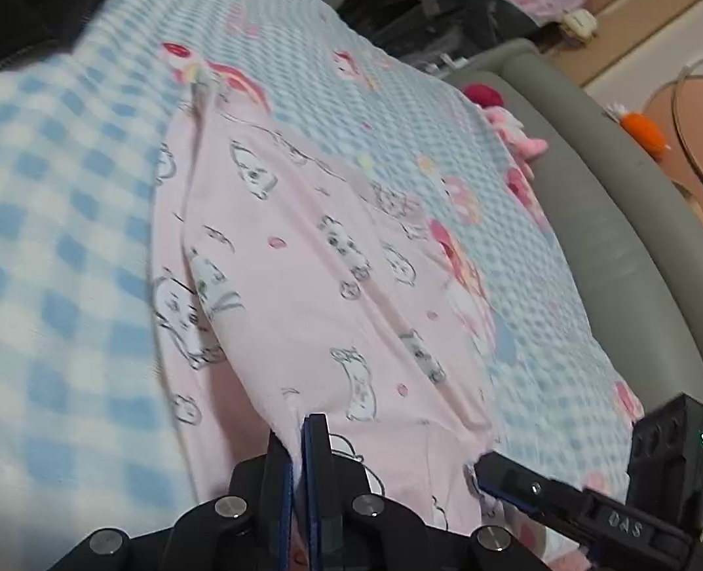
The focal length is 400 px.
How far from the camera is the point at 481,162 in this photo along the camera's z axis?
848mm

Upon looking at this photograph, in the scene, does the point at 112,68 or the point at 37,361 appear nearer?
the point at 37,361

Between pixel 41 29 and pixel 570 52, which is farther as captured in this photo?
pixel 570 52

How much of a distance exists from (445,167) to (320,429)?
0.727 metres

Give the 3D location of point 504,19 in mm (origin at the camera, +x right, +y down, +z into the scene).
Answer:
(836, -1370, 1655)

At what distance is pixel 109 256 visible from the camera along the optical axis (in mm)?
133

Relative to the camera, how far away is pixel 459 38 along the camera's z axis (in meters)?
1.983

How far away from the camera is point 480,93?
1146mm

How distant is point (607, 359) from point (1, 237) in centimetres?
90.6

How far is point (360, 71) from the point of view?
0.844 meters

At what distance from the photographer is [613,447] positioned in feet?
1.541

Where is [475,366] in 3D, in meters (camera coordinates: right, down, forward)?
(0.106, 0.066, 0.329)

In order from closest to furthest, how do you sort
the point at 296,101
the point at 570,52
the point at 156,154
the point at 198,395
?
the point at 198,395 < the point at 156,154 < the point at 296,101 < the point at 570,52

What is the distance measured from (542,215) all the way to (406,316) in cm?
77.2

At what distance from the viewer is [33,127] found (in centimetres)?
13.0

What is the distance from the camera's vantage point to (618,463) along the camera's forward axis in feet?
1.512

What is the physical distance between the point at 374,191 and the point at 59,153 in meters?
0.282

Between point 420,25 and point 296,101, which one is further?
point 420,25

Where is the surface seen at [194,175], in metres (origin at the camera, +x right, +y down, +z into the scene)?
(-0.079, -0.059, 0.193)

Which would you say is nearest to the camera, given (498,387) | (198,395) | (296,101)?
(198,395)

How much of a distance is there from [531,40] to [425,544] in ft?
6.451

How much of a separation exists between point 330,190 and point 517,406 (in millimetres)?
258

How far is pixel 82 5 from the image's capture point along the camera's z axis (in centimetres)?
17.5
